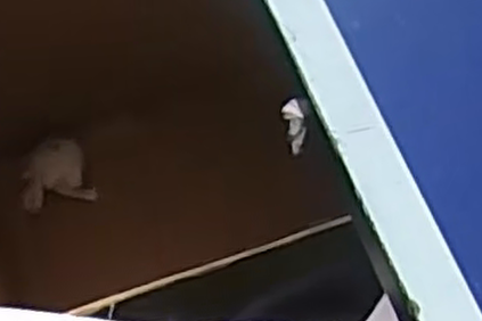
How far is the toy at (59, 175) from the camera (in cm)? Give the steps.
Edge pixels: (21, 193), (96, 193)
Real size ≈ 7.7 cm
Size in pixels = 96 − 21 = 75 px
Focal length ≈ 840 px
Distance from the camera = focal length × real size ÷ size in pixels = 840 × 7.7 ÷ 75 = 86.2 cm
